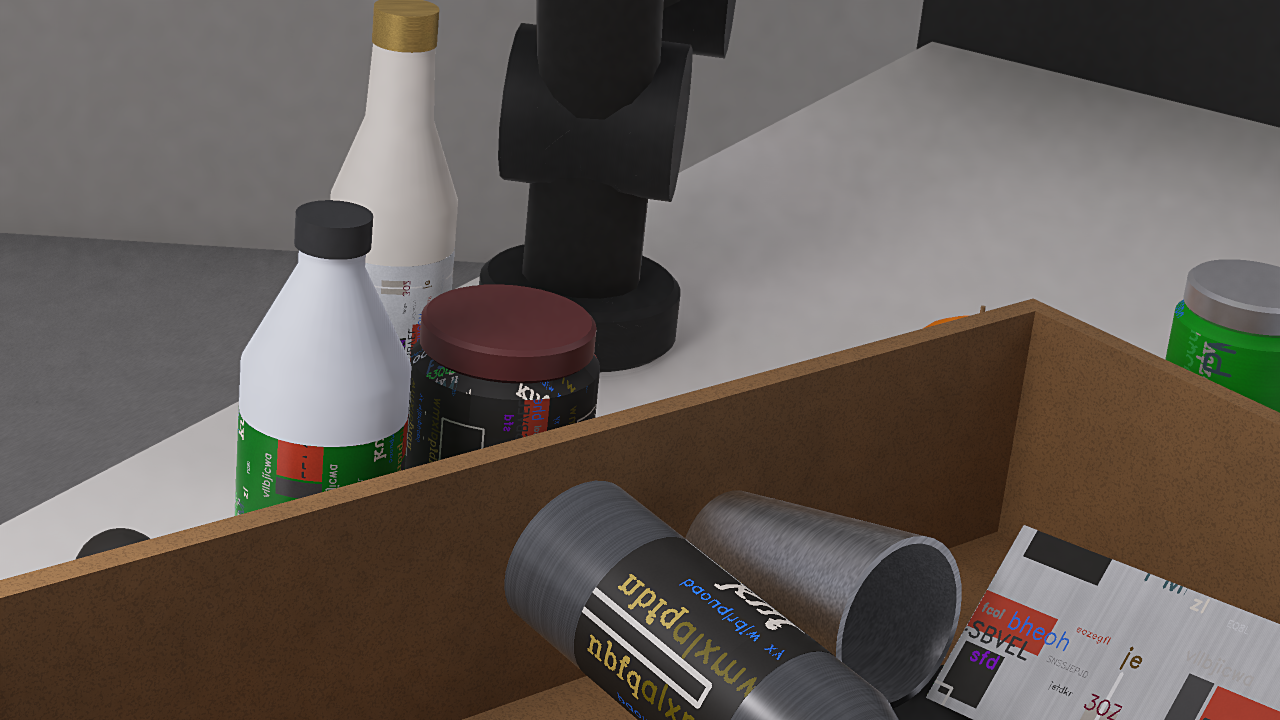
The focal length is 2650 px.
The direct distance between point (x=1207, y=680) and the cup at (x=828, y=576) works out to 147 millimeters.
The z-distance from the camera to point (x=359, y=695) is 1040 millimeters.
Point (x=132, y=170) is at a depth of 3549 millimeters.
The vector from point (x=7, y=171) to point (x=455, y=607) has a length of 2619 millimeters.
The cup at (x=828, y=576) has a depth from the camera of 1016 millimeters.
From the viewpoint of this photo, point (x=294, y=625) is 1003 millimeters away.
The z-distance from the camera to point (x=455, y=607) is 1058 millimeters.
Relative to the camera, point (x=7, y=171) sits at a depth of 3536 millimeters.
